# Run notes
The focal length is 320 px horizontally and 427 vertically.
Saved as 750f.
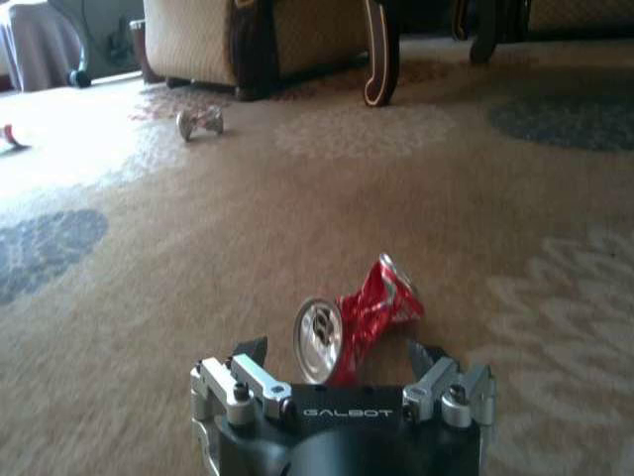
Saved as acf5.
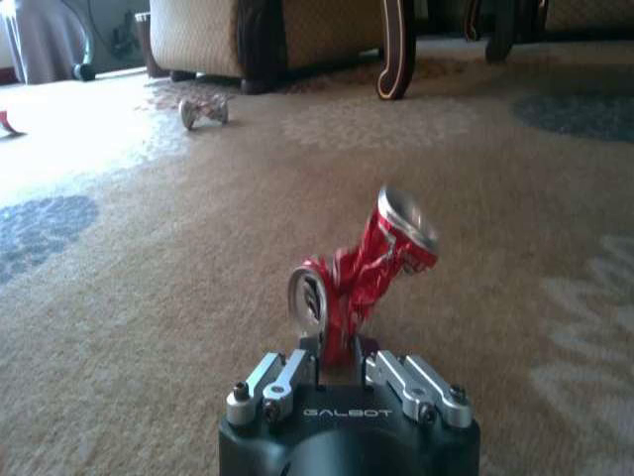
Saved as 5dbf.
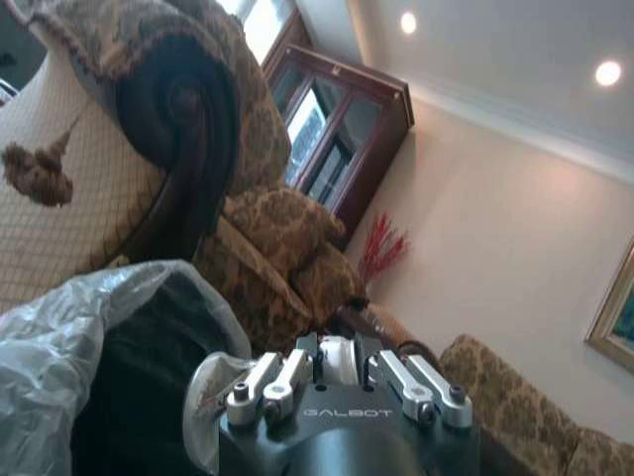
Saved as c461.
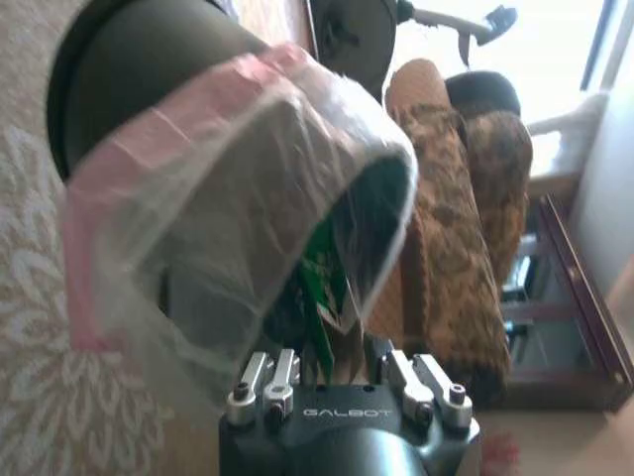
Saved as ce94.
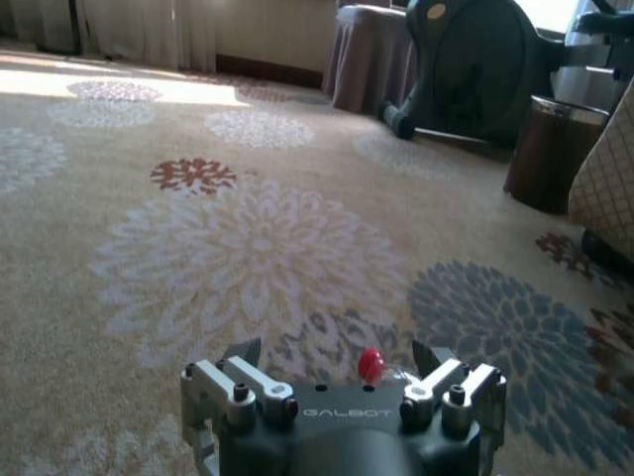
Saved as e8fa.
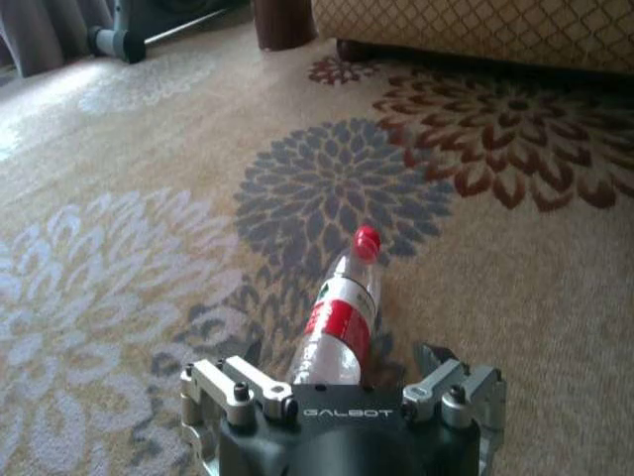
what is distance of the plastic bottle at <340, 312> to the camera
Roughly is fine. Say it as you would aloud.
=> Thirty centimetres
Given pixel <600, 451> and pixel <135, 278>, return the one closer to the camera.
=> Pixel <600, 451>
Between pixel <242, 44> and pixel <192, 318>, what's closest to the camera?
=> Pixel <192, 318>
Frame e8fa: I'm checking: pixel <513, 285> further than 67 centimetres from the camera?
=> No
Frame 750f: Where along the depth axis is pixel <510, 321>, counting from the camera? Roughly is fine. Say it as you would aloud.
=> Twenty-eight centimetres
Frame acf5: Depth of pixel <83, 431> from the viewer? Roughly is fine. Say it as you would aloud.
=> Twenty centimetres
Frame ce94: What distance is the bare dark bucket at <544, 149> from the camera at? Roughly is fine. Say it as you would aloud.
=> Ninety-nine centimetres
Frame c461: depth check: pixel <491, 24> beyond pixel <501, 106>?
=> Yes
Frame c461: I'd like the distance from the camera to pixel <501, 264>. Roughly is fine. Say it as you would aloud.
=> One hundred thirty-four centimetres
